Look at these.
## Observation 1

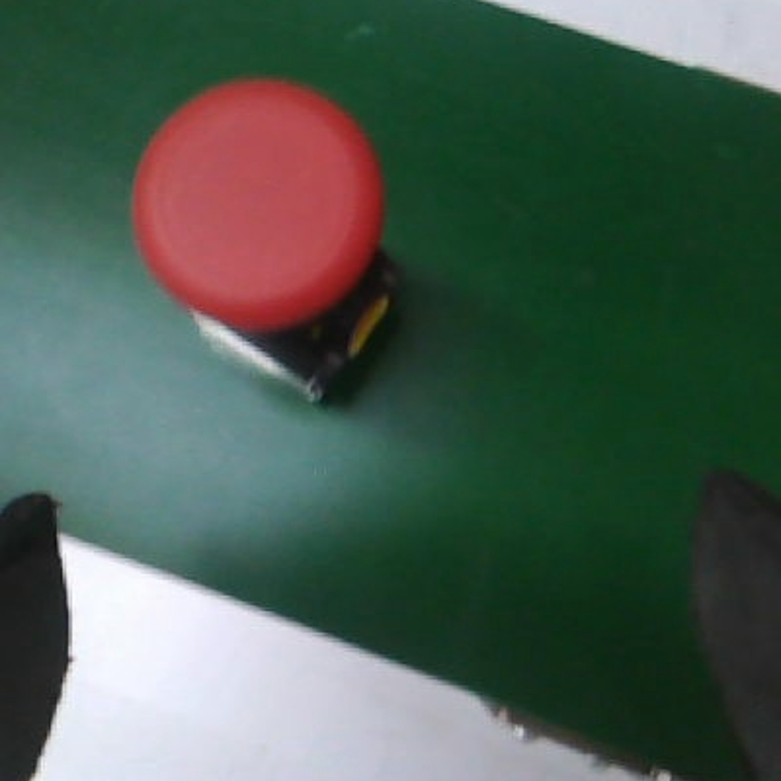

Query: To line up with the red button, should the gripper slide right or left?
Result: left
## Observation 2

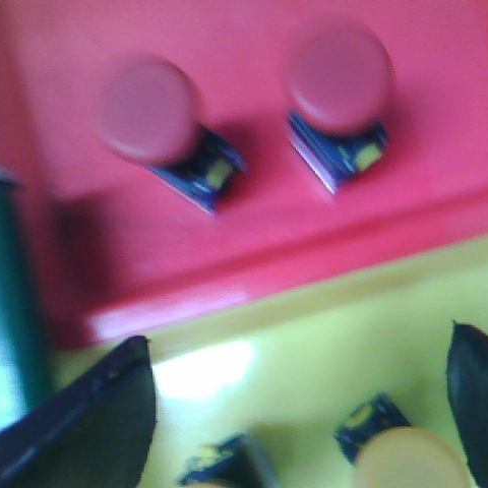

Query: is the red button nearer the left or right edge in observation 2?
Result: right
